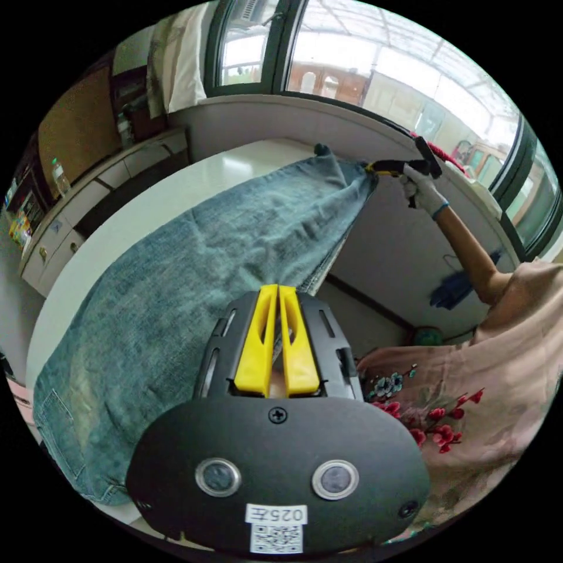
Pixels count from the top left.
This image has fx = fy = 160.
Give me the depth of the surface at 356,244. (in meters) About 0.851 m
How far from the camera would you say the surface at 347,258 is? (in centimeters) About 97.0 cm
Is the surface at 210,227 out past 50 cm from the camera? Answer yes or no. No
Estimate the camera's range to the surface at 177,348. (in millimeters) About 133 mm
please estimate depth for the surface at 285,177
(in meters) About 0.320 m
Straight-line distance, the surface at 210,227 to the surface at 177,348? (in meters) About 0.168 m
